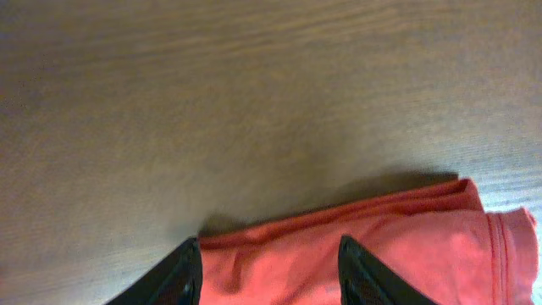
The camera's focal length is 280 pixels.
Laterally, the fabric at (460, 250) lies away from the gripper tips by 0.133 meters to the right.
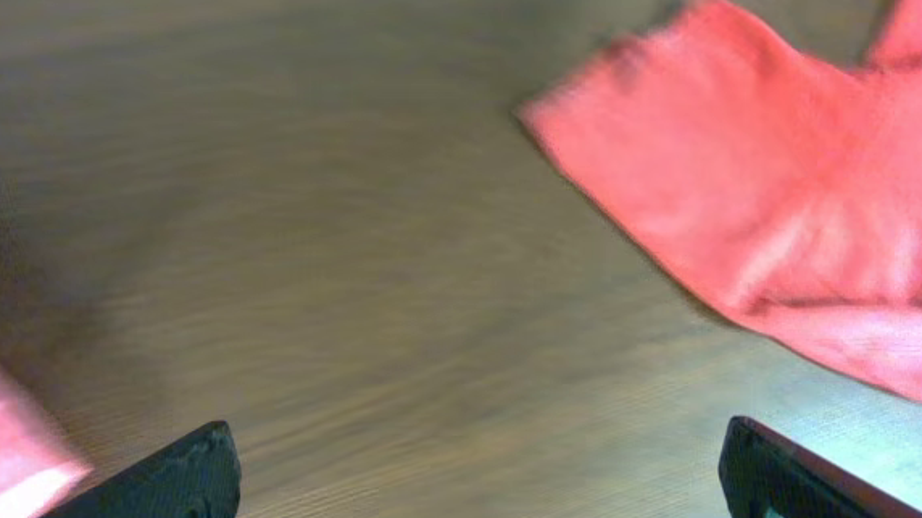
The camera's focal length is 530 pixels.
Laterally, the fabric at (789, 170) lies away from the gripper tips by 0.200 meters to the right.
